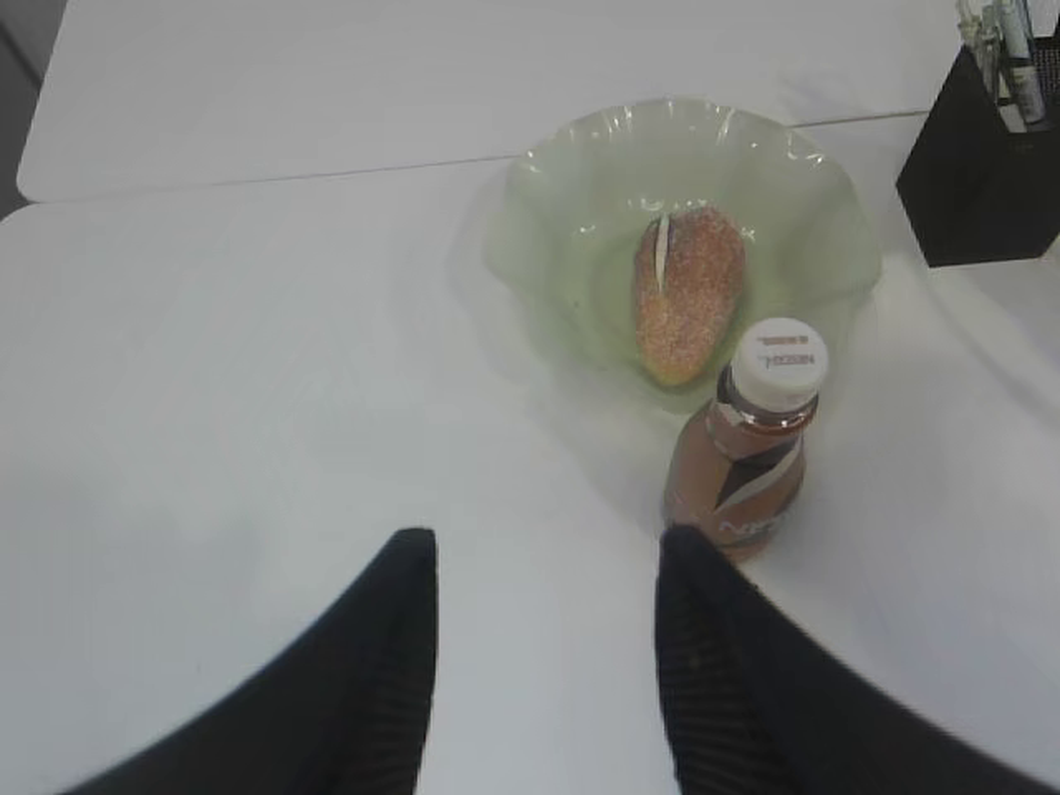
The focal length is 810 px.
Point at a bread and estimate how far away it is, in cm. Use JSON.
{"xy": [686, 269], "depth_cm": 43.7}
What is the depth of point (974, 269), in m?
0.504
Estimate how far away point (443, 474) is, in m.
0.448
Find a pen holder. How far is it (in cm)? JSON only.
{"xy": [978, 183], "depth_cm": 45.1}
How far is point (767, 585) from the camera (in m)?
0.409
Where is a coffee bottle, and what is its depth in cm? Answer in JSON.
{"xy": [737, 464], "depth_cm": 32.7}
